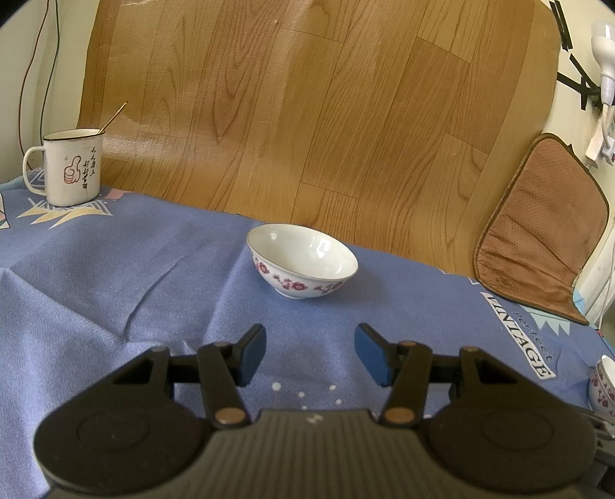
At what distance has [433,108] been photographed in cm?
33.6

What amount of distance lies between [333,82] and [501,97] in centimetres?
26.2

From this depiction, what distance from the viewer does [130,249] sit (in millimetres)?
218

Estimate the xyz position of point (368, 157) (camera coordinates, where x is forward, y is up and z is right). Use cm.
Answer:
(38.0, 14.9, 7.5)

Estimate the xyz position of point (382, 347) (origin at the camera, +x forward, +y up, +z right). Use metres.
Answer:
(0.102, -0.031, 0.025)

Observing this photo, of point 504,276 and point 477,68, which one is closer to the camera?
point 477,68

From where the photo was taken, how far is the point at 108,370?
0.121 m

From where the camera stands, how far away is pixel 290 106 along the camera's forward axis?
13.49 inches

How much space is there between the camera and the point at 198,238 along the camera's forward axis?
0.271 m

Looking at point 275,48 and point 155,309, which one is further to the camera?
point 275,48

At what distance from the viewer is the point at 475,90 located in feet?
1.024

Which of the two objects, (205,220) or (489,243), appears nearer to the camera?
(205,220)

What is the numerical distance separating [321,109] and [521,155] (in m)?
0.340

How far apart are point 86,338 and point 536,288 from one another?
25.81 inches

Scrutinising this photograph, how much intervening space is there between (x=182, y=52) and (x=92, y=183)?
218 millimetres

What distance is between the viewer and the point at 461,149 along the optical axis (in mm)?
366

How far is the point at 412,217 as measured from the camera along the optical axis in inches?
16.53

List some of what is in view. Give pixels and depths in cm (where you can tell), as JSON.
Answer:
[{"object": "blue cloth", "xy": [96, 284], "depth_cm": 16.8}, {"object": "white enamel mug", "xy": [71, 172]}, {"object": "brown cushion", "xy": [538, 227], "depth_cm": 40.6}]
